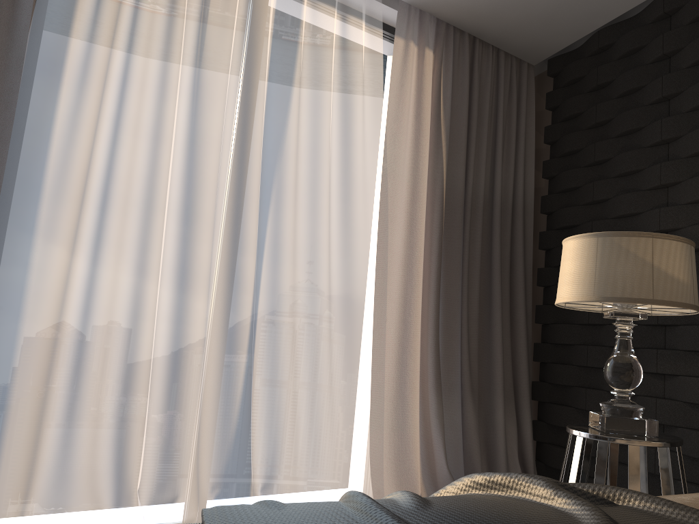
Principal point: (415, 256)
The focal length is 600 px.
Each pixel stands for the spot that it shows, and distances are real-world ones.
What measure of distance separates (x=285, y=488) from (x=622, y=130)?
218cm

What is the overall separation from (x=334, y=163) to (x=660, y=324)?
5.17 feet

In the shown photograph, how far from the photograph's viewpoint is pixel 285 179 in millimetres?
2531

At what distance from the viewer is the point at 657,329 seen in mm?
2535

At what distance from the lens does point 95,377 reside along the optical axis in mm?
2056

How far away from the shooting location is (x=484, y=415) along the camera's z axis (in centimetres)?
300

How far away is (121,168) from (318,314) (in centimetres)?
95

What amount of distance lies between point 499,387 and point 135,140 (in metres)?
1.93

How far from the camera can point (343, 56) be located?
110 inches

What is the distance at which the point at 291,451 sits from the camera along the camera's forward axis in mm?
2466

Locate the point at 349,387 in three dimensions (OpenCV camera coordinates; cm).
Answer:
(-30, 59, 269)

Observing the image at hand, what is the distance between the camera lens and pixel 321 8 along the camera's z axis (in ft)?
8.89

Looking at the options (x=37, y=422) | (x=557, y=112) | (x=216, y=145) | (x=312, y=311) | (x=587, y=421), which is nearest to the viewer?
(x=37, y=422)

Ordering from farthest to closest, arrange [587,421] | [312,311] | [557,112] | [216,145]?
[557,112] → [587,421] → [312,311] → [216,145]

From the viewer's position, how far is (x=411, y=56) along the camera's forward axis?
2951mm

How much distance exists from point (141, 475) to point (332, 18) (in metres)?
2.05

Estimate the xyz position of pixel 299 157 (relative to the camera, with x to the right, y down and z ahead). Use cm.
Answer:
(-51, -43, 262)

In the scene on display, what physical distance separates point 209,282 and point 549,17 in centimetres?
207

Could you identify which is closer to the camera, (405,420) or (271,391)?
(271,391)

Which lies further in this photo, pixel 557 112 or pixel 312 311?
pixel 557 112

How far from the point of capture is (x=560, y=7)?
2.91 m

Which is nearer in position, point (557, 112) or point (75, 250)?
point (75, 250)

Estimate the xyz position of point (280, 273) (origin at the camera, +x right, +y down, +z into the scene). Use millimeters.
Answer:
(-560, 72, 2496)
